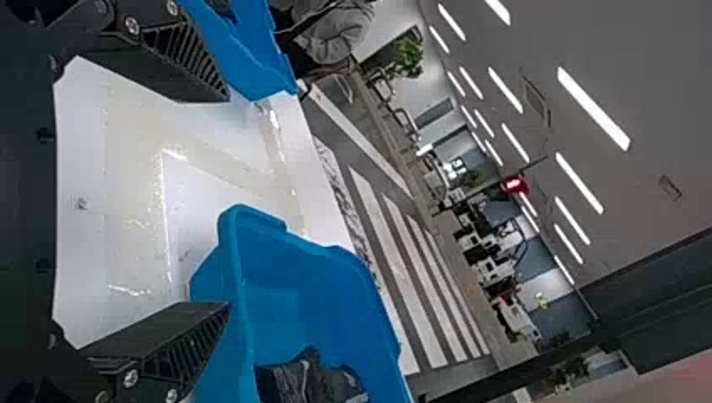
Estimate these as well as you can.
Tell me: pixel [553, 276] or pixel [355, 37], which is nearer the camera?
Pixel [355, 37].
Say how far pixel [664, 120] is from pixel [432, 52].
527 centimeters.
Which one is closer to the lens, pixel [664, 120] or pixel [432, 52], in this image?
Pixel [664, 120].
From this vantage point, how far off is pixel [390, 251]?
380 centimeters.
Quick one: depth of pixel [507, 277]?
967 centimeters.
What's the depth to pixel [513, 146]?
759 centimeters.
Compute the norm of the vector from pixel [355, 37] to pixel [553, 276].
1007 centimeters.
